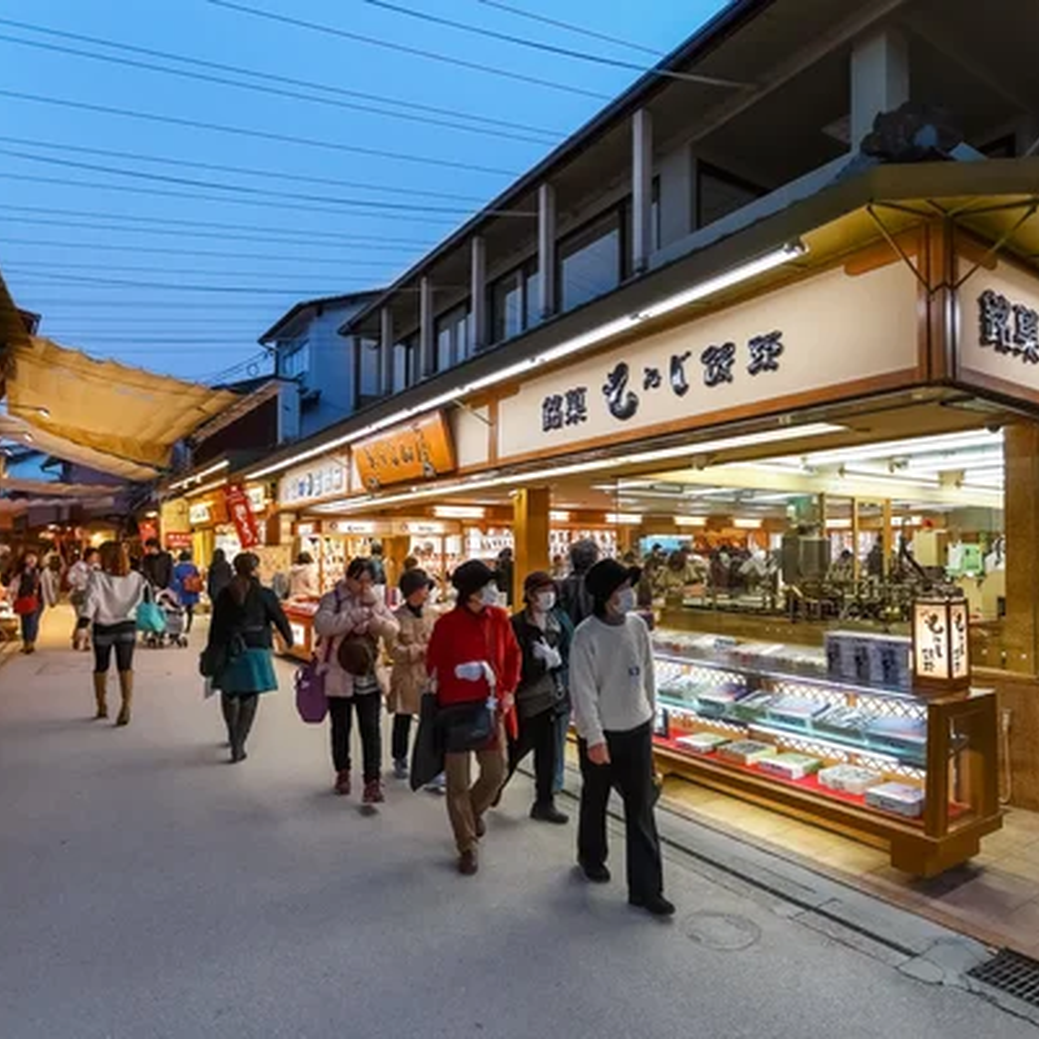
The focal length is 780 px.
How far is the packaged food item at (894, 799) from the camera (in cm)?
522.7
